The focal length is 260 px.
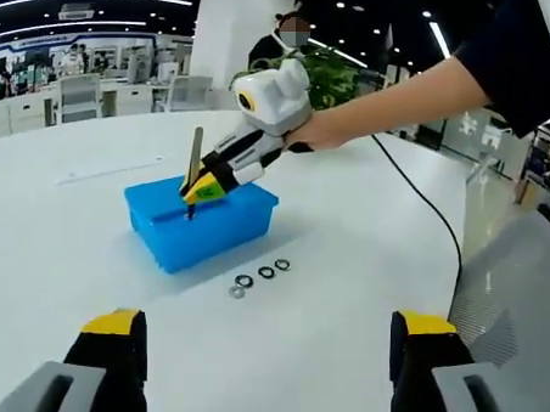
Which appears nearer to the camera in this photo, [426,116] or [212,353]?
[212,353]

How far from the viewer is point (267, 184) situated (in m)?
0.498

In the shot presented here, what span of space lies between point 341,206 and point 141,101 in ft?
8.371

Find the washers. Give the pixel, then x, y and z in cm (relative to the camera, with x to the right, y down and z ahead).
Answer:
(263, 274), at (-1.2, 7.5, 27.5)

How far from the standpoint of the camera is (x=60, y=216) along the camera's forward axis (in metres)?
0.273

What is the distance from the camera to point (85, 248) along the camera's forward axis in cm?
24.0

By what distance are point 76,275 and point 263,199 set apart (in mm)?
244

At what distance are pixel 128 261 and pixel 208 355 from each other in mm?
140

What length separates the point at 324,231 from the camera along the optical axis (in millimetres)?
379

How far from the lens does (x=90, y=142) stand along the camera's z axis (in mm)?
548

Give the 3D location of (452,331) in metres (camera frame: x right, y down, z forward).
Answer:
(0.073, 0.052, 0.077)

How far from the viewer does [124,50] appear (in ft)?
13.615

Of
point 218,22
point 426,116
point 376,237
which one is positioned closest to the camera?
point 426,116

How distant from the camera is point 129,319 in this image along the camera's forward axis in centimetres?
8.7

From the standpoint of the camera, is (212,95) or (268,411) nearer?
(268,411)

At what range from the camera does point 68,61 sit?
314.9cm

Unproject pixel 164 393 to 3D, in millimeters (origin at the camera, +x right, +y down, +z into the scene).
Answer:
(-78, 136, 136)

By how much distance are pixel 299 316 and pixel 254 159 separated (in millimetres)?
170

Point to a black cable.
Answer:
(430,204)
